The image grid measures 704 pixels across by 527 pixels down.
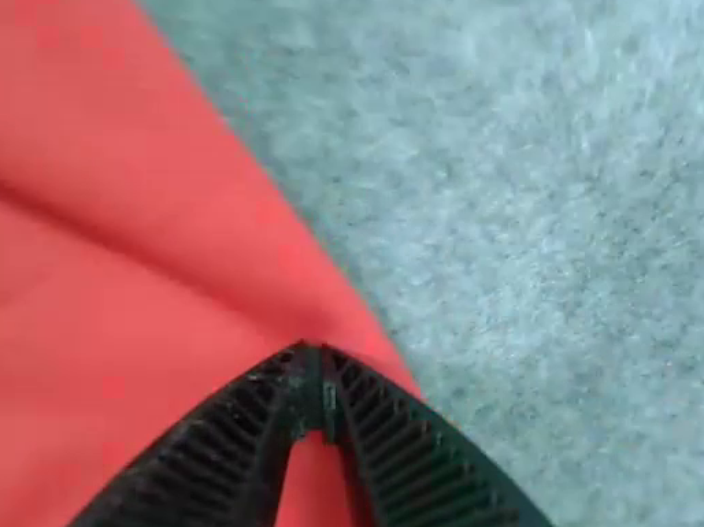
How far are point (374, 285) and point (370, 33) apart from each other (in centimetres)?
4.8

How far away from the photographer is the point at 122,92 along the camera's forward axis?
0.11m

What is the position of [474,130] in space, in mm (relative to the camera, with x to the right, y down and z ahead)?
(24, -26, 123)

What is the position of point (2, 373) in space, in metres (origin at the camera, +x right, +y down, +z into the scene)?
(-0.066, 0.021, 0.118)

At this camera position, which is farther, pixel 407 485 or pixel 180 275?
pixel 180 275

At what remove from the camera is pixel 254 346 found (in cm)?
12.2

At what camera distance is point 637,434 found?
5.58 inches

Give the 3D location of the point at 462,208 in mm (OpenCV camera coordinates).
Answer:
(22, -11, 126)

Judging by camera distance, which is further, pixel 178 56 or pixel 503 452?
pixel 503 452

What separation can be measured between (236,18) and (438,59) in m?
0.04

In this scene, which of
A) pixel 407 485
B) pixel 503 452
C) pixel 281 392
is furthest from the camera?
pixel 503 452

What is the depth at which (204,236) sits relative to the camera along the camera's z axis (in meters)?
0.11

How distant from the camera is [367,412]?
0.369 feet

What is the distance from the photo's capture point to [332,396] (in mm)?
119

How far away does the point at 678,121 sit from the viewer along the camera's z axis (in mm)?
128

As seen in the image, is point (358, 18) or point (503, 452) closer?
point (358, 18)

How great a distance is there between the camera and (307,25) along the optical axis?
0.12 metres

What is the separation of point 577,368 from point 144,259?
93 mm

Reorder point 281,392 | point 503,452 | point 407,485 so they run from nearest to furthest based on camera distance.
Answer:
point 407,485 < point 281,392 < point 503,452

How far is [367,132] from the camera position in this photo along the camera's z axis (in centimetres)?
12.0

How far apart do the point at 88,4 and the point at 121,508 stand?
0.08 meters

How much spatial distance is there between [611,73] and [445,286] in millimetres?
53
